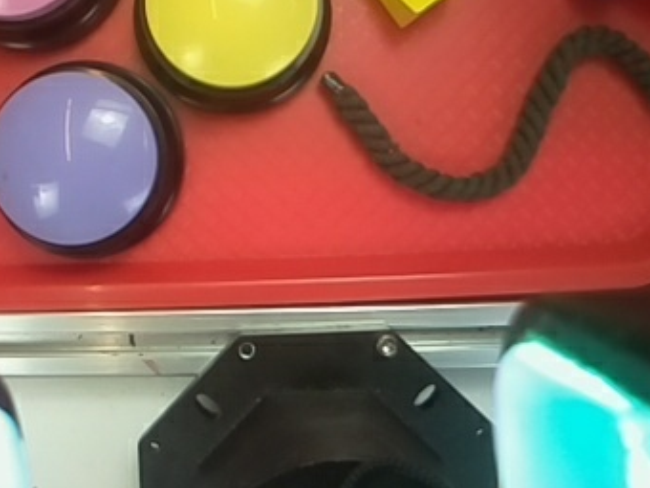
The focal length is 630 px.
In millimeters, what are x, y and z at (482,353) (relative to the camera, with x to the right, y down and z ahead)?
(70, 48, 292)

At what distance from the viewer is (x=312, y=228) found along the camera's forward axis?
29.1 cm

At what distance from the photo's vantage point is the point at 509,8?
0.287 meters

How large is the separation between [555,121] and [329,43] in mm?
111

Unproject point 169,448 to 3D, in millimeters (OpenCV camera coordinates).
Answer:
(-66, 88, 273)

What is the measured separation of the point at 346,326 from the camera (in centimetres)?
28.7

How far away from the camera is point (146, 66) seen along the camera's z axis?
0.273m

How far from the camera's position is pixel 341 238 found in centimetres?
29.3

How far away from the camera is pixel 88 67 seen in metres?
0.252

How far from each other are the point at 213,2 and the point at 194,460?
19.0 cm

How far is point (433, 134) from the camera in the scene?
289mm

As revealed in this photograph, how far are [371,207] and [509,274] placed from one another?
0.067 meters

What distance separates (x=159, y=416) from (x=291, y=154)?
0.129 m

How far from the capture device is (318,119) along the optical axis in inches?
11.21

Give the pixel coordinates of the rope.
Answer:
[459, 182]
